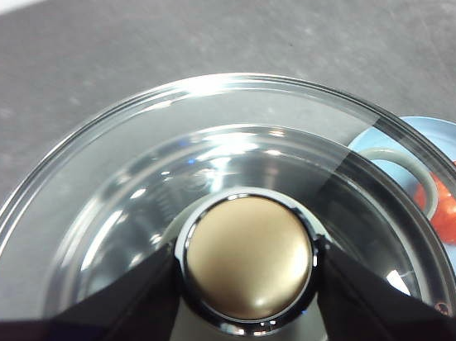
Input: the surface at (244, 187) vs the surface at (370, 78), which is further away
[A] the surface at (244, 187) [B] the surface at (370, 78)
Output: B
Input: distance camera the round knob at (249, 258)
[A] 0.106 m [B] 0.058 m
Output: A
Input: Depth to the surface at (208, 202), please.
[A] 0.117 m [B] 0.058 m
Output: A
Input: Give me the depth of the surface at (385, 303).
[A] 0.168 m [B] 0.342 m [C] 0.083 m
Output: C
